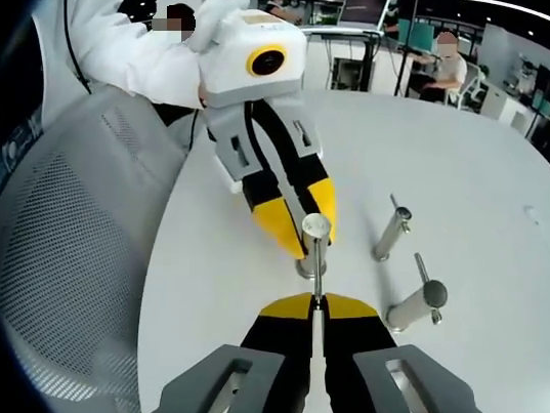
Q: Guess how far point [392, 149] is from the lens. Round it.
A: Looks like 30 cm.
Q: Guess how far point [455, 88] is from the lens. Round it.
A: Looks like 130 cm.
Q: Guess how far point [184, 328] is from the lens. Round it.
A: Looks like 15 cm.
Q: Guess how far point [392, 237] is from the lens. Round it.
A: Looks like 15 cm.
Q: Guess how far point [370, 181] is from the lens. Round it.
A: Looks like 25 cm.
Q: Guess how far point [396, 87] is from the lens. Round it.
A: Looks like 140 cm.
